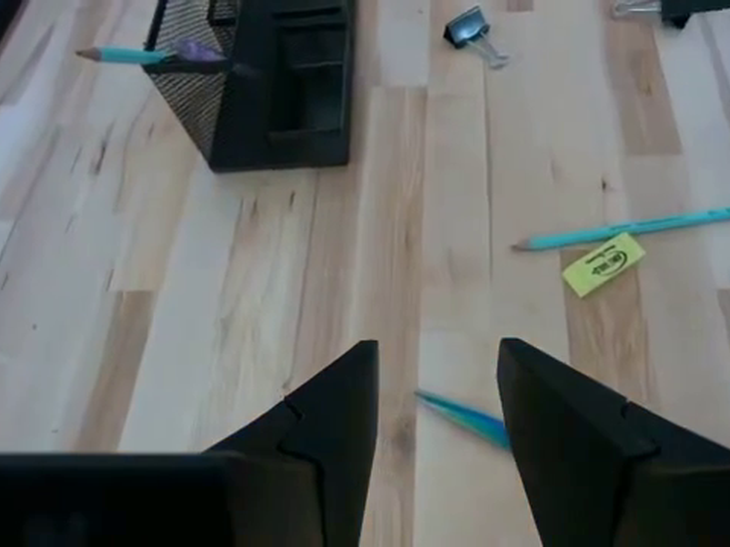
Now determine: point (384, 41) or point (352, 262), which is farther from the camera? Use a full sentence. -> Between point (384, 41) and point (352, 262), the more distant from the lens is point (384, 41).
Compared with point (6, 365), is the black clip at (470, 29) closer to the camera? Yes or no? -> no
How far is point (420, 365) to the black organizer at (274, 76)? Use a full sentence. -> The estimated distance from the black organizer at (274, 76) to point (420, 365) is 22.6 centimeters.
